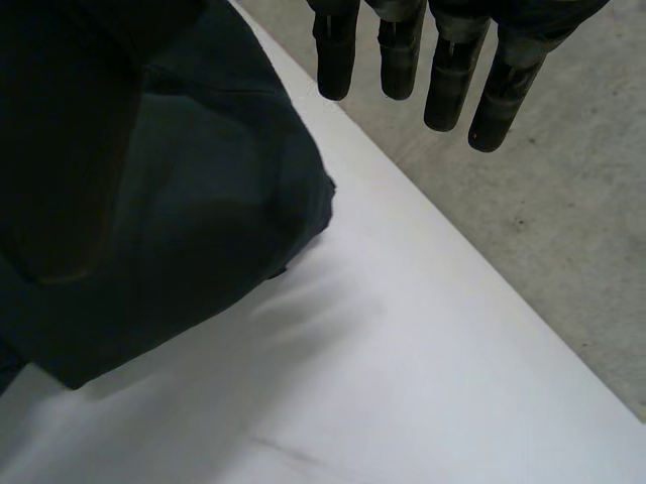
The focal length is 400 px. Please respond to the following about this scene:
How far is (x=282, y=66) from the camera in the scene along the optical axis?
0.698m

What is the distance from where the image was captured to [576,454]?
1.218 ft

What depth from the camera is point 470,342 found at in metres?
0.400

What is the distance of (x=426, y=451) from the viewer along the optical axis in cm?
26.1

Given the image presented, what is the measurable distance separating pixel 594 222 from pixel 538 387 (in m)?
0.258

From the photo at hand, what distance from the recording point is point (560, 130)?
1.789ft

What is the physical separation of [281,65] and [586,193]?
522mm

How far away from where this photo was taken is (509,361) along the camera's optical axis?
421mm

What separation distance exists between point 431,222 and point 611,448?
336 millimetres

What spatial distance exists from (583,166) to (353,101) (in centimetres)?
38.0

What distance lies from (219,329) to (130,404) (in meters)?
0.066

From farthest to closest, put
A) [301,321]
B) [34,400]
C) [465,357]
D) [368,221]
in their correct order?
[368,221]
[465,357]
[301,321]
[34,400]

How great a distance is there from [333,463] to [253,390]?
5.9 centimetres

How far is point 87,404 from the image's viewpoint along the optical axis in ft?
0.556

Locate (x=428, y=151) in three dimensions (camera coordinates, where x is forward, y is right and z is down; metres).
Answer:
(0.656, 0.180, -0.144)

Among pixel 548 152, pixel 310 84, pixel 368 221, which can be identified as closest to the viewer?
pixel 368 221

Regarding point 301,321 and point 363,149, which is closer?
point 301,321

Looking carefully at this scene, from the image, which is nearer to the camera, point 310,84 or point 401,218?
point 401,218

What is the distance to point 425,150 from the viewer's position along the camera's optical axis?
658 mm

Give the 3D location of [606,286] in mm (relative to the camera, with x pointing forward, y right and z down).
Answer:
(541, 394, 66)

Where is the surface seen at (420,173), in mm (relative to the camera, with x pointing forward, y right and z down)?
(669, 169, -109)

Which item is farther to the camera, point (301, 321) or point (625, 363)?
point (625, 363)

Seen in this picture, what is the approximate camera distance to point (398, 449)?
249mm
